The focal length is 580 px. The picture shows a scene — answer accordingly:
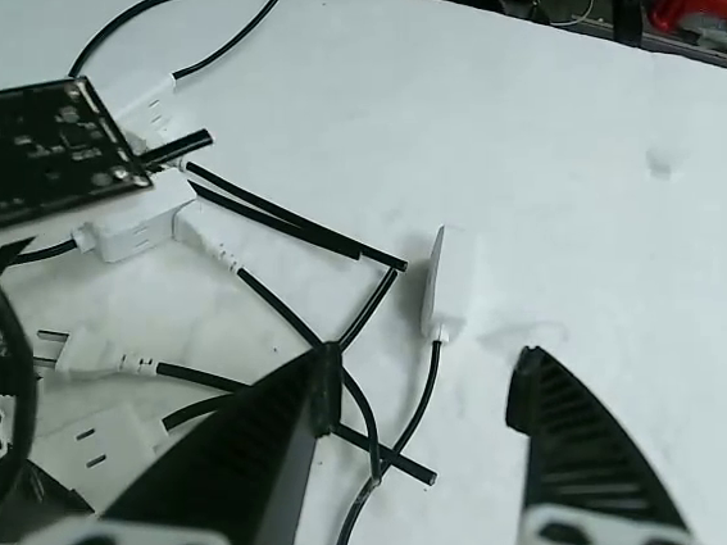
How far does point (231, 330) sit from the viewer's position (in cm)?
26.9

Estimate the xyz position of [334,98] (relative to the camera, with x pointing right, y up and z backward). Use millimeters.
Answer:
(-18, 107, -356)

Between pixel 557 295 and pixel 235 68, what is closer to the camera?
pixel 557 295

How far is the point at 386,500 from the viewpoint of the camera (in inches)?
9.24

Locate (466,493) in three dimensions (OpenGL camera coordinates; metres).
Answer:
(0.043, -0.092, -0.239)

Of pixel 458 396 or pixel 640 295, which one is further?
pixel 640 295

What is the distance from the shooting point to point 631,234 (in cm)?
32.0

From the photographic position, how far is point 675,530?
77mm

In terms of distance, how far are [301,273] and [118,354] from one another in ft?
0.29

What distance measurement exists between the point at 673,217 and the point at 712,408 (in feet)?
0.38

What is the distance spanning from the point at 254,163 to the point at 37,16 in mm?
184

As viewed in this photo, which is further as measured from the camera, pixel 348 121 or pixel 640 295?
pixel 348 121

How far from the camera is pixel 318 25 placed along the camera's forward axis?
0.39 meters

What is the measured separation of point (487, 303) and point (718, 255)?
0.14 m

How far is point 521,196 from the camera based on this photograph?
0.33 m

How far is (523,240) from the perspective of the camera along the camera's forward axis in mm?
311

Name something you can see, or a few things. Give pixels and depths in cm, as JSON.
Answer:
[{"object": "small white two-prong plug", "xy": [109, 355], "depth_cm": 24.9}]

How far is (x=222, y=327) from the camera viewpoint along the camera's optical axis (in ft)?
0.88
